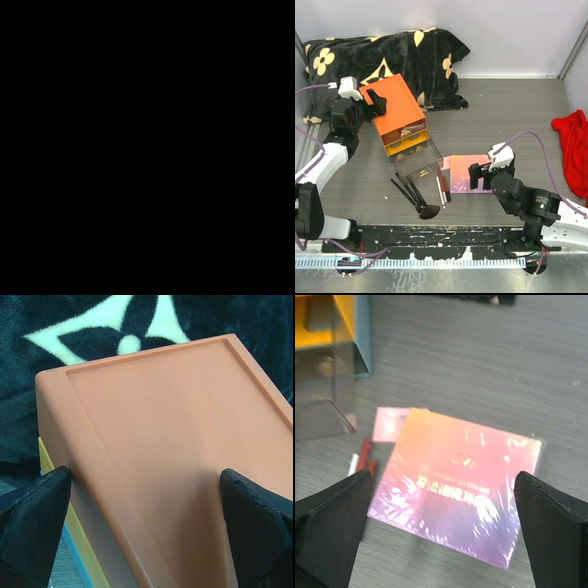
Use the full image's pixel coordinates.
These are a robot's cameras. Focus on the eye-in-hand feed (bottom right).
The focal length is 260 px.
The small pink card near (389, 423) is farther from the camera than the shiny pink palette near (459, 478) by 5 cm.
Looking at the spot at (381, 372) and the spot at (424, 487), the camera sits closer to the spot at (424, 487).
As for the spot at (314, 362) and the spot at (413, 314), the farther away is the spot at (413, 314).
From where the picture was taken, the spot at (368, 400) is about 39 cm away.
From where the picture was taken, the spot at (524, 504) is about 13 cm away.
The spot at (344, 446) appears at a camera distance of 36 cm.
